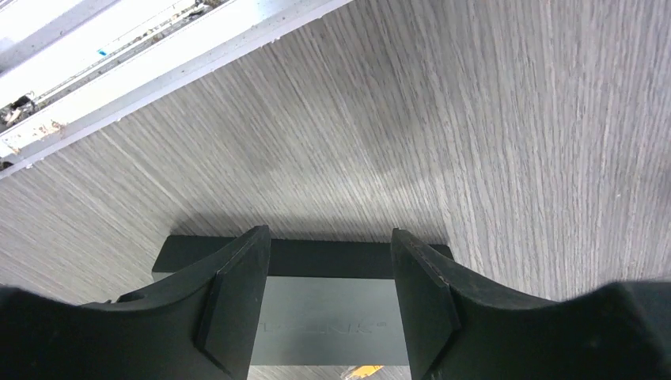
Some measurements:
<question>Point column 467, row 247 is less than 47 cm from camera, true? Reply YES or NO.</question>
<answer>YES.</answer>
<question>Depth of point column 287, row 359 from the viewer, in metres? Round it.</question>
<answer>0.22</answer>
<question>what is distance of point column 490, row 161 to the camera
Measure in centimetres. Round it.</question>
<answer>16</answer>
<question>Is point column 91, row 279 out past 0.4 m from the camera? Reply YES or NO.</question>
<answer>NO.</answer>
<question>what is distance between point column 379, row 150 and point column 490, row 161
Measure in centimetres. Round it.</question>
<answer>5</answer>
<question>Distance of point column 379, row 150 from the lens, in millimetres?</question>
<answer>157</answer>
